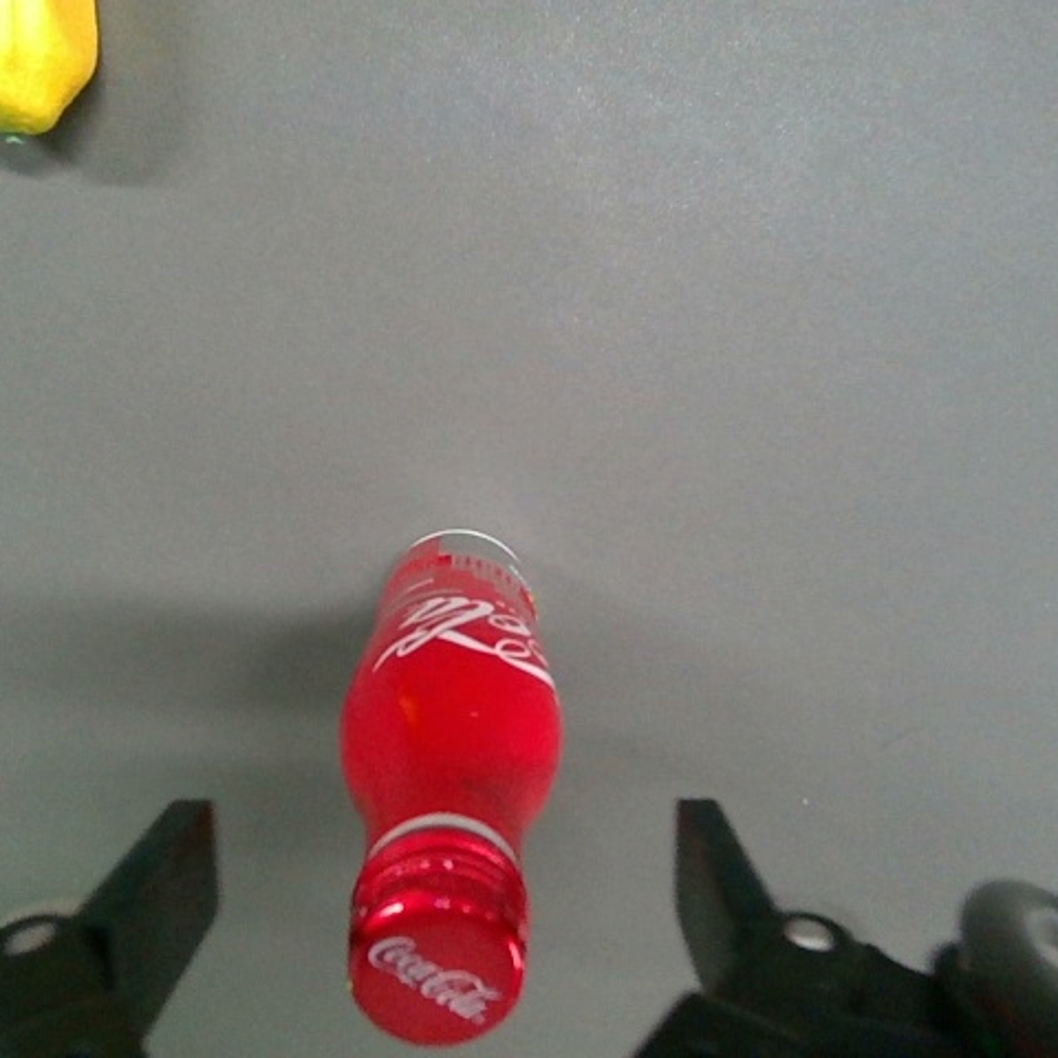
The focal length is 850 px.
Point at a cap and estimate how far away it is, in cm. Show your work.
Pixel: (437, 959)
Endpoints: (353, 936), (525, 936)
Size in pixels = 525 - 353 = 172 px
Actual size: about 2.3 cm
Depth = focal length * actual size / size in pixels = 850 * 2.3 / 172 = 11.4 cm
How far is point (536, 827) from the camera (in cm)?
32.1
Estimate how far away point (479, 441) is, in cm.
29.0
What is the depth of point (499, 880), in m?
0.118
